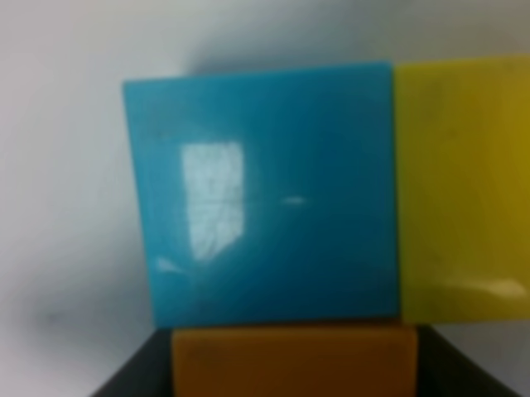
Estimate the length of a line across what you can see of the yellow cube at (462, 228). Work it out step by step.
True size ~ 4.4 cm
Edge pixels: (462, 60), (462, 322)
Size in pixels = 322 - 60 = 262 px
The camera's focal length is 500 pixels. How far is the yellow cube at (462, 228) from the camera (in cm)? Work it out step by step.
Distance = focal length * true size / size in pixels = 500 * 4.4 / 262 = 8.4 cm
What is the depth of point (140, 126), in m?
0.08
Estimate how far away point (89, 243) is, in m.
0.13
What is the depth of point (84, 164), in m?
0.12
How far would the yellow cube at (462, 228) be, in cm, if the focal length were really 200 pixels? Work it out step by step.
Distance = focal length * true size / size in pixels = 200 * 4.4 / 262 = 3.4 cm
